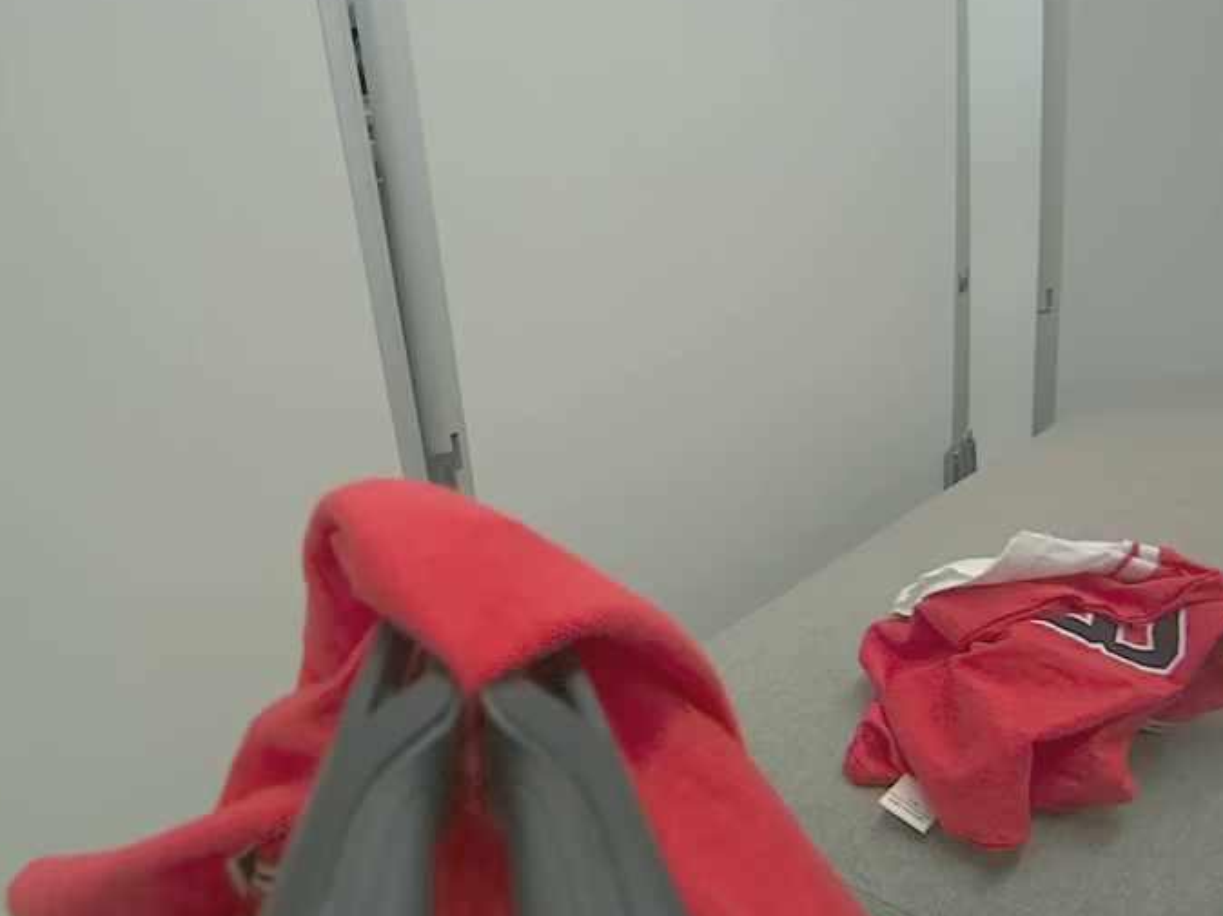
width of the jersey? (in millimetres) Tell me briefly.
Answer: 136 mm, roughly.
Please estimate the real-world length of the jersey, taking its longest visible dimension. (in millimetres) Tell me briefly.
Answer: Roughly 195 mm.
